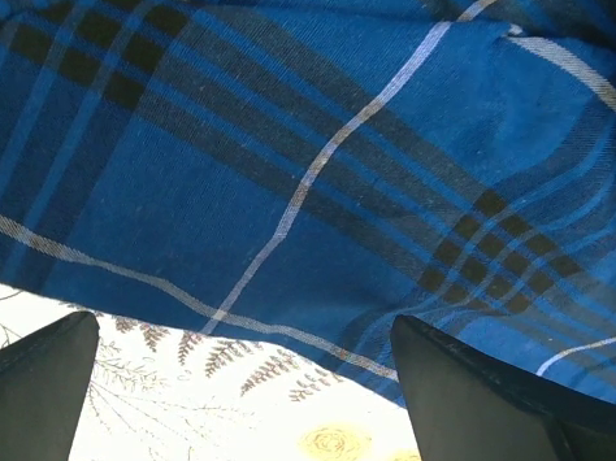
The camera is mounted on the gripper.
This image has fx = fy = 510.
[INFO] the plaid cloth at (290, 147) L/R of the fingertips: Right
